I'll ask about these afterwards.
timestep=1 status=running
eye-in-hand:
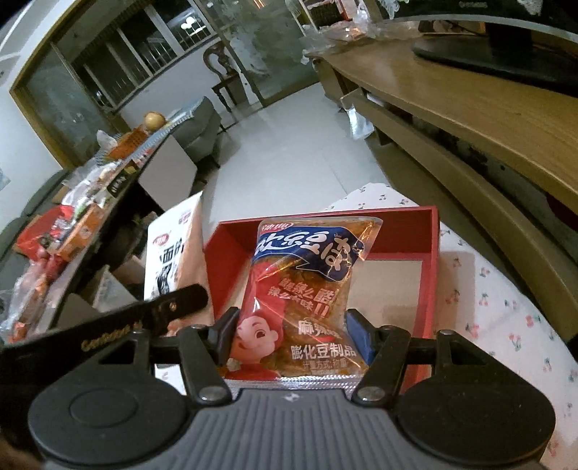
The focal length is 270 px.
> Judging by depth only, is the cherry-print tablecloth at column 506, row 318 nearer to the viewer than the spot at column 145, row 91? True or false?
true
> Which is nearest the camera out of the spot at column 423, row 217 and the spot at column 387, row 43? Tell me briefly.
That's the spot at column 423, row 217.
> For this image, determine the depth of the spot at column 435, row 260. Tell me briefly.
19.3 centimetres.
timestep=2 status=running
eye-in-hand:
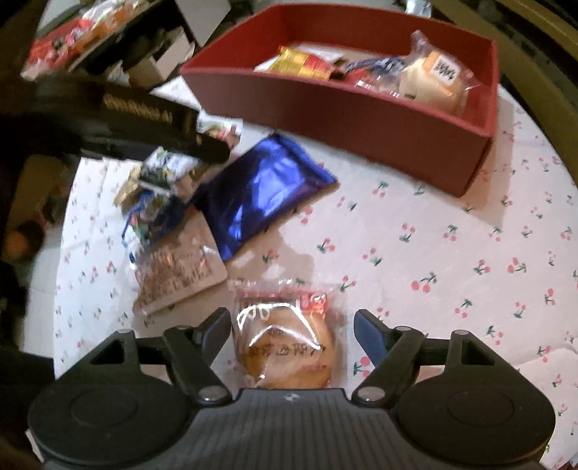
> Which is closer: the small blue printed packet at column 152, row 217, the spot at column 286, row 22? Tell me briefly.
The small blue printed packet at column 152, row 217.
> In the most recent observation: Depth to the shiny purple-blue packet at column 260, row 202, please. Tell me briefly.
Roughly 20.0 centimetres.
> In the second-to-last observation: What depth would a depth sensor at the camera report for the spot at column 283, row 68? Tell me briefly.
211.9 centimetres from the camera.
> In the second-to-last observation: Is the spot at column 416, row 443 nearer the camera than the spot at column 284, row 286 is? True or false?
true
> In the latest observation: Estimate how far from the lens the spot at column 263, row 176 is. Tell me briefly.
Roughly 20.5 centimetres from the viewpoint.
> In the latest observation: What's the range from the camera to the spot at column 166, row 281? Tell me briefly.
It's roughly 19.1 centimetres from the lens.
